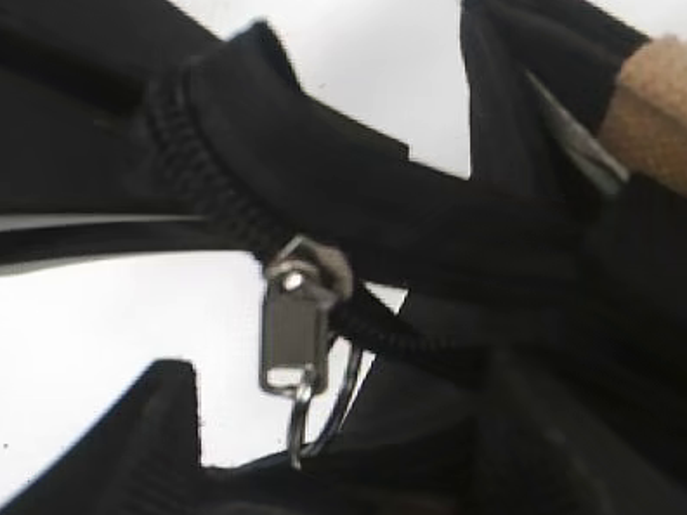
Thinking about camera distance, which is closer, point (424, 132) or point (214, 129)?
point (214, 129)

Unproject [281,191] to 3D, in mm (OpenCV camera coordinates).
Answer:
(-8, -9, 117)

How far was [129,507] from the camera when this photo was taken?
0.287 ft

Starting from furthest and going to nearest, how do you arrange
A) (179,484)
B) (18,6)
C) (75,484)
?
(18,6) > (179,484) > (75,484)

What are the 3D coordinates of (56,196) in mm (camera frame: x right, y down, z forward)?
(-42, -9, 124)

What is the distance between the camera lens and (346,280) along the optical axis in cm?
12.0

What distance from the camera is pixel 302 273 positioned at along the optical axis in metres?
0.117

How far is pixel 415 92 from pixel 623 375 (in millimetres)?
218

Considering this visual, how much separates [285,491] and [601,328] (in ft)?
0.178

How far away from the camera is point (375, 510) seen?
0.131 metres

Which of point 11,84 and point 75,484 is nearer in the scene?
point 75,484

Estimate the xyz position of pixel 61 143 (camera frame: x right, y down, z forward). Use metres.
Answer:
(-0.041, -0.017, 0.126)

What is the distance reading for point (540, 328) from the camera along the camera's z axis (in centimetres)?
13.2

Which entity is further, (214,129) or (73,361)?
(73,361)

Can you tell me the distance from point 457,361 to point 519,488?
0.031m

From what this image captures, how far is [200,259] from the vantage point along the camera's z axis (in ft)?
1.120

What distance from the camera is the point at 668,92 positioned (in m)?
0.126

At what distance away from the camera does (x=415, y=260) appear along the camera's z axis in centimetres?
12.4

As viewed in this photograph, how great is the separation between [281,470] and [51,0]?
0.080m

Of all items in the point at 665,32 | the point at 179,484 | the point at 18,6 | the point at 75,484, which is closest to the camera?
the point at 75,484

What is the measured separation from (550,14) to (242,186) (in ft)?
0.213

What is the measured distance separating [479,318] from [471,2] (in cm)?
5.2

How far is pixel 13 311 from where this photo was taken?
1.181 ft
